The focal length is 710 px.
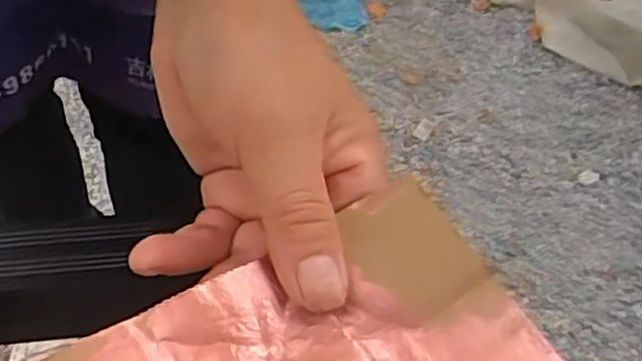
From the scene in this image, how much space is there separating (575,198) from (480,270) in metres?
1.006

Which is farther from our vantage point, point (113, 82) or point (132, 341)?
point (113, 82)

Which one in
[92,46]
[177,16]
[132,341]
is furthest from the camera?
[92,46]

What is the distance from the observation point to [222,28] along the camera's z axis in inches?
8.71

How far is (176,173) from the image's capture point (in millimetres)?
537

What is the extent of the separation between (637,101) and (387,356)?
1239 mm

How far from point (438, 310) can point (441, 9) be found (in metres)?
1.202

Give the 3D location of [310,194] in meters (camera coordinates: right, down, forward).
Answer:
(-0.004, 0.004, 0.215)

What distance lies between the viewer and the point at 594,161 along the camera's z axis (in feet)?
3.890

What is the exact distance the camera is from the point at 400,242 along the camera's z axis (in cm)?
22.6

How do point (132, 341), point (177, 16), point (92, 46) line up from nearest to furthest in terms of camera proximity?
point (132, 341), point (177, 16), point (92, 46)

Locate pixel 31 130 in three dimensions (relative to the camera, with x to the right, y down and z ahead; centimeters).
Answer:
(-27.9, -4.9, 66.0)

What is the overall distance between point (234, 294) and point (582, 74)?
3.899ft

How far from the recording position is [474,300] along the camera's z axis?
0.716 feet

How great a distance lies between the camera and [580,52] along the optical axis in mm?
1287

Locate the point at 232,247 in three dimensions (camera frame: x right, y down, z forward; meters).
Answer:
(-0.032, 0.023, 0.250)

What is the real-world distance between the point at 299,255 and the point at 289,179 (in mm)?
23

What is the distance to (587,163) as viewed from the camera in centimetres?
117.2

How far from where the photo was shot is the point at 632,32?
1236 mm

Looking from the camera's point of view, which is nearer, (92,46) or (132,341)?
(132,341)

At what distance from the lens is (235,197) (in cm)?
25.7
